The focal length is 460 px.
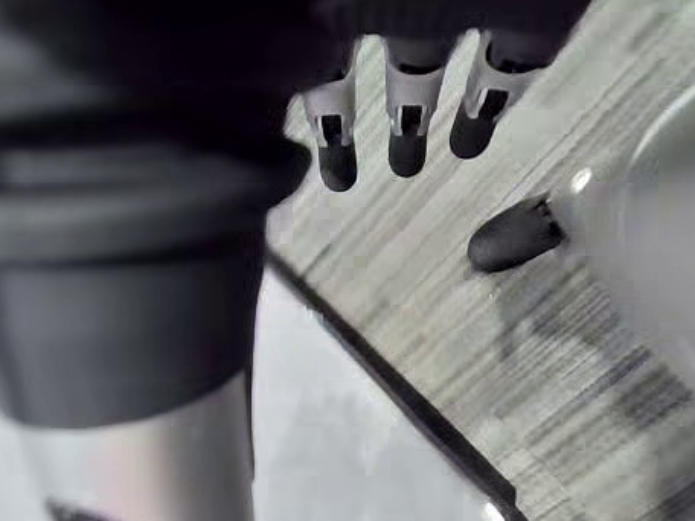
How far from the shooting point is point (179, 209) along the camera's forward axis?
0.161ft

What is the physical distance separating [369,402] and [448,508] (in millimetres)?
153

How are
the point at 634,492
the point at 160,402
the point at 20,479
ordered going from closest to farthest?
the point at 160,402, the point at 20,479, the point at 634,492

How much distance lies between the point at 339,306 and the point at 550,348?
301 mm

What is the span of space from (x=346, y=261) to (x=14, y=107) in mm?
656

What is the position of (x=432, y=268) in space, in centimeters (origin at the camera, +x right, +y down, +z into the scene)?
(11.9, 1.2, 64.8)

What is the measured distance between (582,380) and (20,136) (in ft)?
2.125

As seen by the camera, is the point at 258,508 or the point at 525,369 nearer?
the point at 258,508

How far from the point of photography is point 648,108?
54.7cm

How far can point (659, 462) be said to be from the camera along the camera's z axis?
0.546 m

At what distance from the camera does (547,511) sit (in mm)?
592

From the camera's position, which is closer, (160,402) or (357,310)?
(160,402)

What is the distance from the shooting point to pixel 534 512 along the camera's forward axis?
600 mm

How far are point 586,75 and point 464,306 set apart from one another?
1.072ft

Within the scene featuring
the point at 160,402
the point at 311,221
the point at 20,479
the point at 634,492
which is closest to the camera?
the point at 160,402

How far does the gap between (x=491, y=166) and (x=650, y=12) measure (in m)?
0.244

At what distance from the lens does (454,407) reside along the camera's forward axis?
63.7 cm

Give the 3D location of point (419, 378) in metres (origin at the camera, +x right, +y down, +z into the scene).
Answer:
(0.104, 0.170, 0.656)

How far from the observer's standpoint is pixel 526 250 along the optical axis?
56.2 cm

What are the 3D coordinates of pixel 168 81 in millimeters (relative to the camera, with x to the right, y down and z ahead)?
(-16, -16, 42)

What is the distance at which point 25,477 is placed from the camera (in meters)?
0.269

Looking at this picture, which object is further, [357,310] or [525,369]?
[357,310]

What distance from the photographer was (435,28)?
2.42 inches
